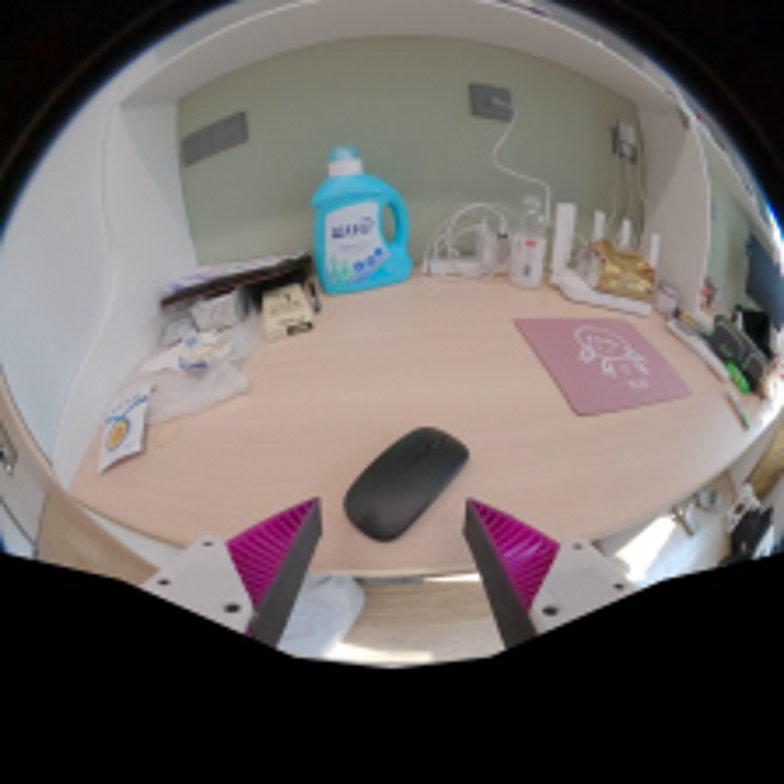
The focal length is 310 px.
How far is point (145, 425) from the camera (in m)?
0.304
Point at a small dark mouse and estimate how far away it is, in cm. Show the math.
Position in the image: (404, 481)
Endpoints: (380, 455), (430, 505)
Apparent size = sqrt((430 - 380)^2 + (505 - 455)^2) = 71 px
Real size: about 5.3 cm
Depth = focal length * real size / apparent size = 310 * 5.3 / 71 = 23.1 cm
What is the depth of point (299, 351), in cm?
40.4
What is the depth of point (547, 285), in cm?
54.9
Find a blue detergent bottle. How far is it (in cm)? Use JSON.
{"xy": [351, 250], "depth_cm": 48.8}
